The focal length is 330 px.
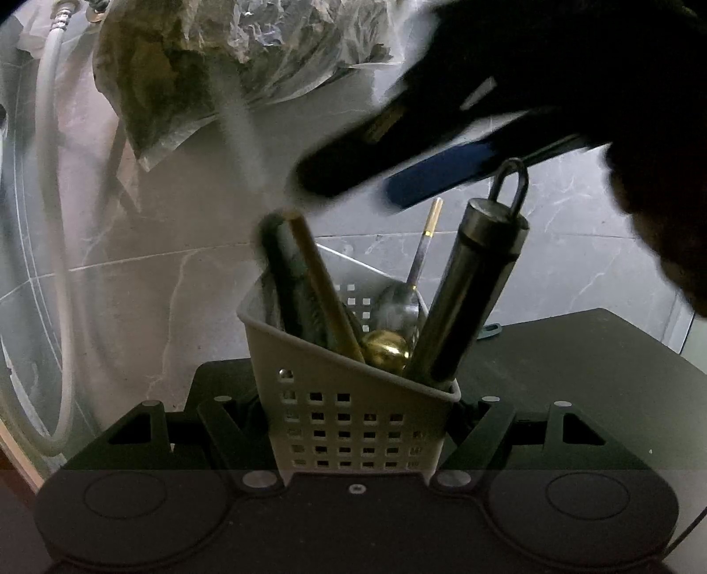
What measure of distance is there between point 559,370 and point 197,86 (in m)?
0.453

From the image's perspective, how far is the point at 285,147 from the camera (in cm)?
30.6

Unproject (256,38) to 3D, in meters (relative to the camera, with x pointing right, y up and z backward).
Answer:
(-0.063, 0.165, -0.151)

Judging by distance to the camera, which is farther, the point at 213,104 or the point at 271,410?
the point at 213,104

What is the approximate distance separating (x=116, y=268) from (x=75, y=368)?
17.7cm

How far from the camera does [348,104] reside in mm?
302

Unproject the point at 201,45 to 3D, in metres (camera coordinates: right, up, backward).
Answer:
(-0.093, 0.152, -0.136)

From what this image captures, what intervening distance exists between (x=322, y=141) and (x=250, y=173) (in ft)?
0.264

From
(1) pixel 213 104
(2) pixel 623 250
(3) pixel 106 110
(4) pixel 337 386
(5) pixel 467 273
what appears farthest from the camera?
(2) pixel 623 250

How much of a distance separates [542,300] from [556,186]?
177 millimetres

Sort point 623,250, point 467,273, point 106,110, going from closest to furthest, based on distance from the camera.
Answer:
point 467,273
point 106,110
point 623,250

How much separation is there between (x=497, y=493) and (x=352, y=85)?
1.181 feet

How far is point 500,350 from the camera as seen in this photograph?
39.3 cm

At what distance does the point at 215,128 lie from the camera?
280 mm

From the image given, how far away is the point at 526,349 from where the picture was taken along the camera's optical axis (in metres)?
0.394

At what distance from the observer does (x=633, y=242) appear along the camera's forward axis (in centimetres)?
47.8

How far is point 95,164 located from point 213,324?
0.780ft

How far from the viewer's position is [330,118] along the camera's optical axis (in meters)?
0.304

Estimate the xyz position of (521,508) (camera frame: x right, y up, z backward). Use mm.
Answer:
(29, -37, -45)

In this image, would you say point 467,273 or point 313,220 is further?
point 313,220

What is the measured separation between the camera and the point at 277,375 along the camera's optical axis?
10.6cm

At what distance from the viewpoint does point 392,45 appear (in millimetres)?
231

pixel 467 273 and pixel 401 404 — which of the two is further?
pixel 401 404
